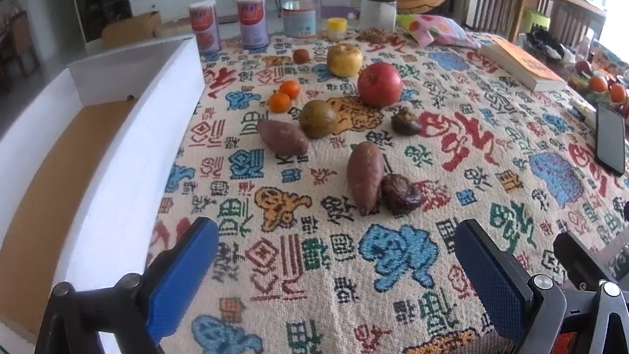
Q: Is the left half of the image free of the part of the box seen at (139, 28)?
1. no
2. yes
A: 1. no
Q: What sign is the box seen at (139, 28)'s horizontal offset from centre if leftward counts as positive, negative or positive?
1. positive
2. negative
A: 1. positive
